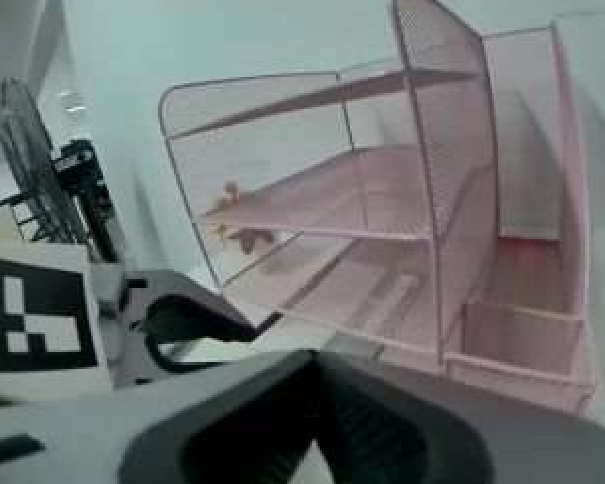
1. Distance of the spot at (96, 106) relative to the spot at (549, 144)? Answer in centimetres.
173.3 cm
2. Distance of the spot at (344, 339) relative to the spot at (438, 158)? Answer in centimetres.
22.9 cm
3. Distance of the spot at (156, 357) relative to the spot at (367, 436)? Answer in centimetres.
16.7 cm
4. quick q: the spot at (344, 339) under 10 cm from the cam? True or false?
false
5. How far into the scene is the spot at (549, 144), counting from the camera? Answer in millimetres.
326 mm
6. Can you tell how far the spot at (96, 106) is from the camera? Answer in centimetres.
127.0 cm
